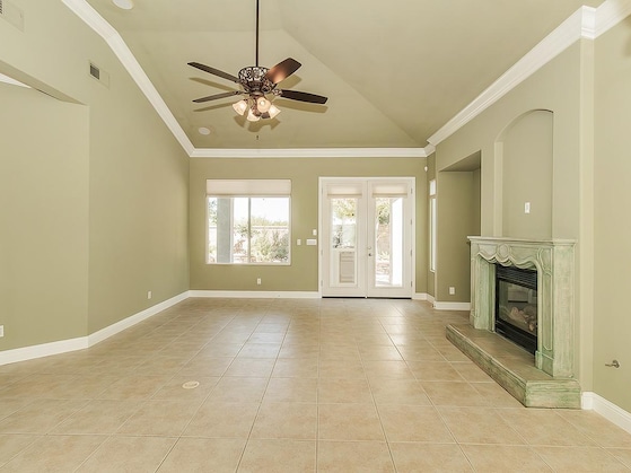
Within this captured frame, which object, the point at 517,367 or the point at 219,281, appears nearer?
the point at 517,367

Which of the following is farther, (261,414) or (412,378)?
(412,378)

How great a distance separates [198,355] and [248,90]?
285 centimetres

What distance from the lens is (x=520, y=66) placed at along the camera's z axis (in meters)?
3.27

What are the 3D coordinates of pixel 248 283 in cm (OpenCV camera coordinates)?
(-139, 99, 693)

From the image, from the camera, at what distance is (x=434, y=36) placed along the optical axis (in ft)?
11.2

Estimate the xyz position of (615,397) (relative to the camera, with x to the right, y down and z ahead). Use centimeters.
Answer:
(217, 117, 239)

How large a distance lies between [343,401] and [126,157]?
168 inches

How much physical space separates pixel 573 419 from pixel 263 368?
8.55 feet

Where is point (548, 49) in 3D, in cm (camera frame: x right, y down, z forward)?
(204, -164, 290)

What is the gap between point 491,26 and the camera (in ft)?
9.95

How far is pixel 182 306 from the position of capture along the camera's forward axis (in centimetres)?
611

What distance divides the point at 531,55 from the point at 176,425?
14.2ft

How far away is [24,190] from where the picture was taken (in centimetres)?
358

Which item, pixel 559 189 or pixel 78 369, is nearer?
pixel 559 189

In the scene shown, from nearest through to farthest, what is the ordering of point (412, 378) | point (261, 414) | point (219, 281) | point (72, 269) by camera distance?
point (261, 414), point (412, 378), point (72, 269), point (219, 281)

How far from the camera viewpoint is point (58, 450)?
2.09 m

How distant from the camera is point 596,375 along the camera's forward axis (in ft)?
8.38

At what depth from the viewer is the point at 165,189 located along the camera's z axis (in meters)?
5.87

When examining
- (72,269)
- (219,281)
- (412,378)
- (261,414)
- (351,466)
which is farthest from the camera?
(219,281)

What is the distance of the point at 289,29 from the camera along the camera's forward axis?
4.26 meters

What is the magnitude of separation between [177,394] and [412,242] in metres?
5.18

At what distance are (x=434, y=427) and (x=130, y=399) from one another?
7.87 ft
